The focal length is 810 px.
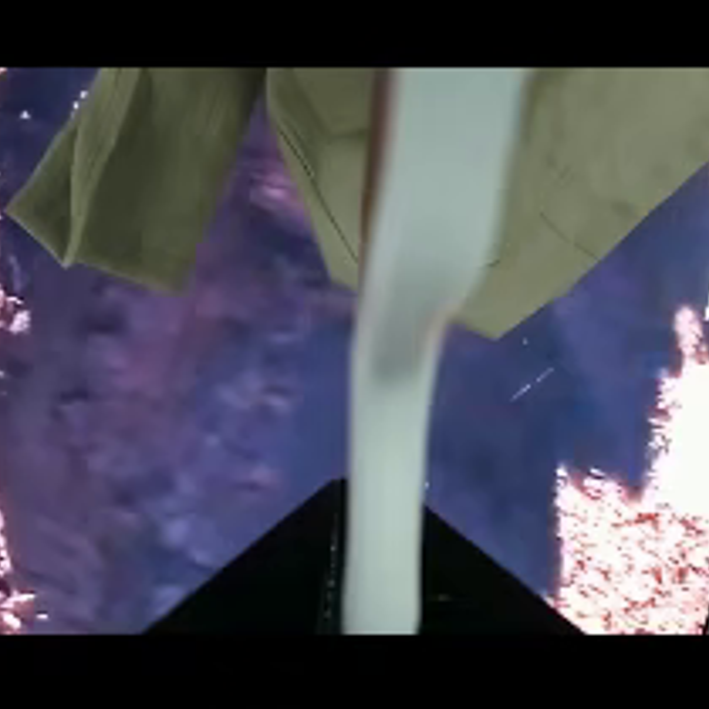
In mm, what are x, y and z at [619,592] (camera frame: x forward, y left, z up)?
(334, -109, -98)

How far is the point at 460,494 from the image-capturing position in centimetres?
34.2

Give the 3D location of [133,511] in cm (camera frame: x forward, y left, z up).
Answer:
(34.4, 9.5, -6.7)

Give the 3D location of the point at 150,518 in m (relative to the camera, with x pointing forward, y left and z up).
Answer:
(0.343, 0.087, -0.070)

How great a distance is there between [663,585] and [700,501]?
1.50 inches

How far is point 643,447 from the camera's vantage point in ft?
1.11

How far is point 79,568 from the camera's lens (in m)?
0.34

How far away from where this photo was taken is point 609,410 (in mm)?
338

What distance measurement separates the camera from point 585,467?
339 mm

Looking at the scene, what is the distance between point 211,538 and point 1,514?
0.09 metres

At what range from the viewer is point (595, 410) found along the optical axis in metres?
0.34

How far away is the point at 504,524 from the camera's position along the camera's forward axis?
0.34 meters

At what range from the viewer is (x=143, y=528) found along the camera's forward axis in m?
0.34

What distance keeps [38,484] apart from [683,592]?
274 mm

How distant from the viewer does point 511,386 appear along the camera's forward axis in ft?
1.11

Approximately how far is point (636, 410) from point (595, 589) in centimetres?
7.6

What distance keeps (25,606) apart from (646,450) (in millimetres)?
273

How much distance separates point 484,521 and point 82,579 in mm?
173
